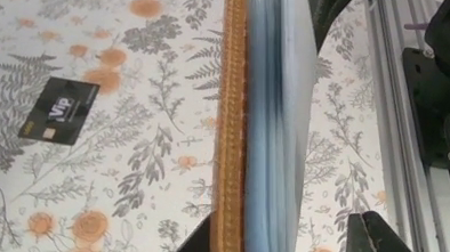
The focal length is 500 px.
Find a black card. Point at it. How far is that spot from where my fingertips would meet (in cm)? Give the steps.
Where the fingertips would meet: pixel (297, 239), depth ~ 9.5 cm
Black card: pixel (58, 114), depth ~ 49.3 cm
Ahead = object depth - fingertip depth = 49.3 - 9.5 = 39.8 cm
Right of the fingertips ~ -23.1 cm
Down from the fingertips ~ 1.9 cm
Straight-line distance = sqrt(ahead**2 + right**2 + down**2) = sqrt(39.8**2 + (-23.1)**2 + 1.9**2) = 46.1 cm
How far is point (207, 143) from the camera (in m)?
0.507
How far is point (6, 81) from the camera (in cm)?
51.1
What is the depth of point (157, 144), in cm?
49.2
